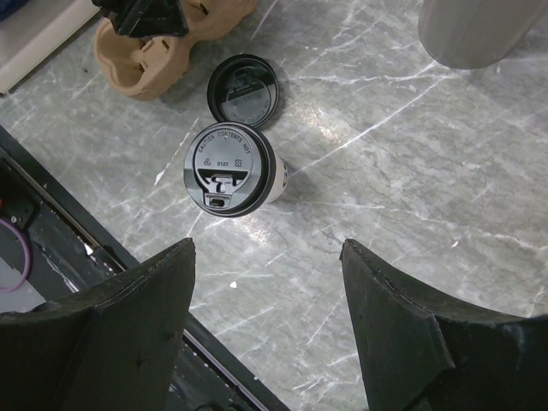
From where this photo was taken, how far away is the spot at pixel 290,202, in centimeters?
roughly 40.9cm

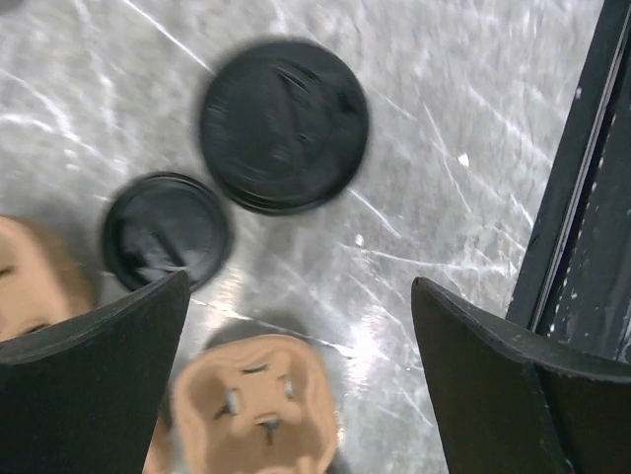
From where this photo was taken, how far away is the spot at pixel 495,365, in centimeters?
roughly 8.0cm

